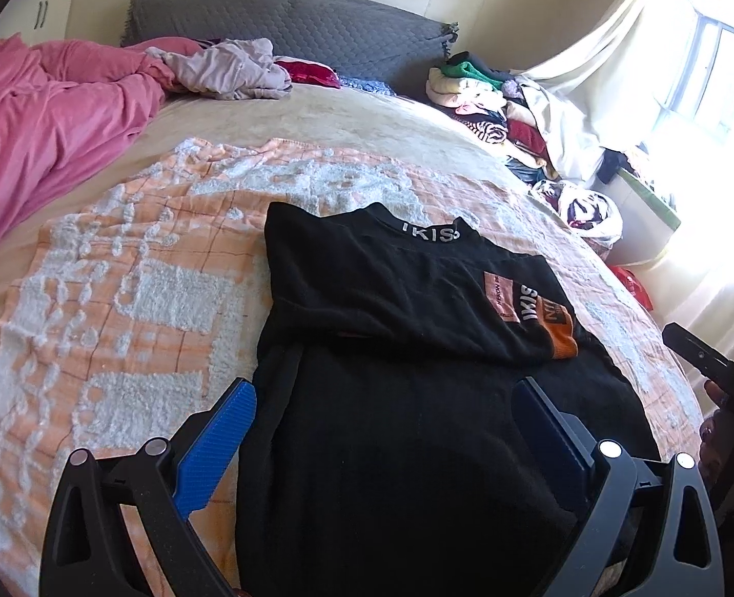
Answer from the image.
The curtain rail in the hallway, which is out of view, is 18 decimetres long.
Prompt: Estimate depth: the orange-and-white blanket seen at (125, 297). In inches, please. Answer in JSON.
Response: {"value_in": 8.8}

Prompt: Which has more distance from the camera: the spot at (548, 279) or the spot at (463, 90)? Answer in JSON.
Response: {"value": "spot at (463, 90)"}

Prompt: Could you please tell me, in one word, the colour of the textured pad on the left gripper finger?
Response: Blue

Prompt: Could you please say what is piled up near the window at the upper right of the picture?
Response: It is a stack of folded clothes and fabrics in various colours.

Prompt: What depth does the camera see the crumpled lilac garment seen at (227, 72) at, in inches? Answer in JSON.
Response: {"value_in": 29.8}

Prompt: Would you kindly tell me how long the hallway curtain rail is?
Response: 18 decimetres

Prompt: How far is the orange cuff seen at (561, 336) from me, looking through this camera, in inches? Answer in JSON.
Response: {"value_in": 12.5}

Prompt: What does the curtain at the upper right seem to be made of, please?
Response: Thin, light fabric

